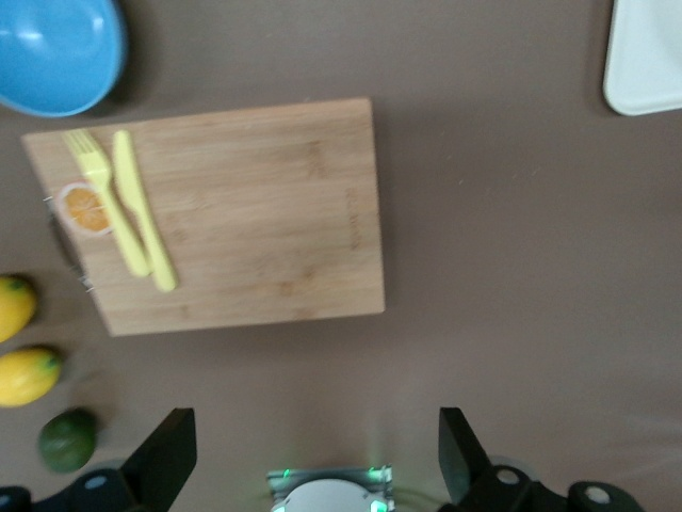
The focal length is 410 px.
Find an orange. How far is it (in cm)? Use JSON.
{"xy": [81, 208], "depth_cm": 41.7}
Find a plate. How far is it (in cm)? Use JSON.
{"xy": [62, 47], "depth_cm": 35.3}
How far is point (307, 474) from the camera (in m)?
0.64
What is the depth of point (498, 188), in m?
0.43
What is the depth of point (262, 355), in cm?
52.9
